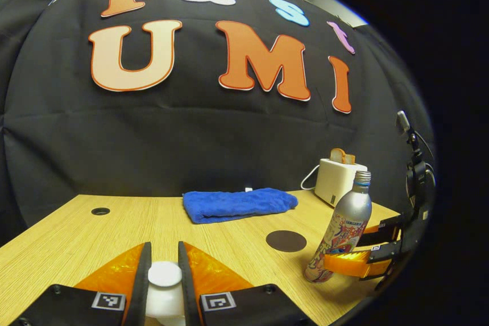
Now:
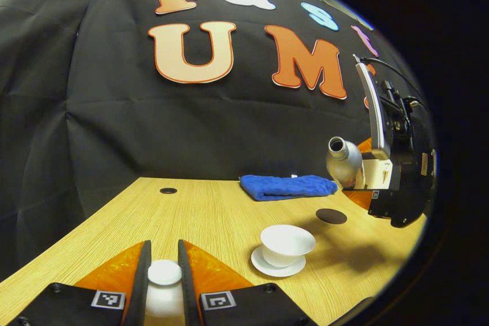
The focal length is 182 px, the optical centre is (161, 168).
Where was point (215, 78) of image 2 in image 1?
[152, 83]
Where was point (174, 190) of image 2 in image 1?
[107, 211]
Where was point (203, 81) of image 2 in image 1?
[139, 88]
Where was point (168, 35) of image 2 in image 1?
[108, 39]
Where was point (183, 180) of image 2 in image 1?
[122, 198]
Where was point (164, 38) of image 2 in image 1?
[103, 42]
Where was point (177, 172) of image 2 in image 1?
[115, 188]
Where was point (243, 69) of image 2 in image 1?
[186, 72]
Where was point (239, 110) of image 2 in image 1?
[179, 118]
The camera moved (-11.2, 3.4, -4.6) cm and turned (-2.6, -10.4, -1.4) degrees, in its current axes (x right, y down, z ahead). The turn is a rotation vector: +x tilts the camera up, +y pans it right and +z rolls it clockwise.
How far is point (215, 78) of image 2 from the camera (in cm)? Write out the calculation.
Same point in image 1: (152, 83)
Lens distortion: too large to triangulate
Estimated depth ≈ 52.1 cm
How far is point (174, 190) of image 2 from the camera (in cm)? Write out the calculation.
Same point in image 1: (107, 211)
Lens distortion: too large to triangulate
Estimated depth ≈ 57.2 cm
